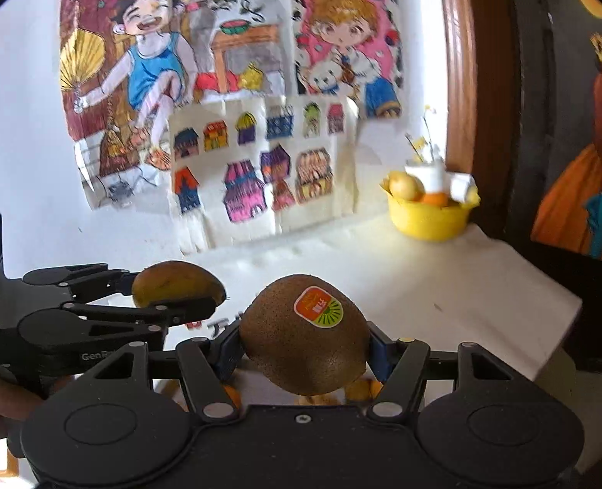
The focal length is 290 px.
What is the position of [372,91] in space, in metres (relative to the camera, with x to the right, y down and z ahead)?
(0.146, -0.317, 0.524)

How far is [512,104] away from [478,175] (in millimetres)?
248

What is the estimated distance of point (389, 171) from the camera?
2.076 ft

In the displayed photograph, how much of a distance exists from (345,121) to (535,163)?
1.829ft

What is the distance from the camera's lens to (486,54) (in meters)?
0.431

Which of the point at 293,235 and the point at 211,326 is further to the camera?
the point at 293,235

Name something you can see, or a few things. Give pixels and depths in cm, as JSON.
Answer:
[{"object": "kiwi", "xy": [304, 335], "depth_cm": 10.6}]

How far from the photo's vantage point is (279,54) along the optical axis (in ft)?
1.376

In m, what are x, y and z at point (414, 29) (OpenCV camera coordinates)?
(0.257, -0.498, 0.488)

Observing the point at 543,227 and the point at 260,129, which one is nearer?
the point at 260,129

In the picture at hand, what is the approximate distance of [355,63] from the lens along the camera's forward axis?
19.00 inches

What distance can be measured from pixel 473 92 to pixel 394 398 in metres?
0.640

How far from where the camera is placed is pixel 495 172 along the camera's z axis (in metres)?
0.598

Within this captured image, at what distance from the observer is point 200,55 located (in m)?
0.367

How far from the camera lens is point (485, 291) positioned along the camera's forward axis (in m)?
0.407

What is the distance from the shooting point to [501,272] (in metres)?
0.439

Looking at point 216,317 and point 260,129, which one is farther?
point 260,129

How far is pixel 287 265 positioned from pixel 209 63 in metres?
0.382
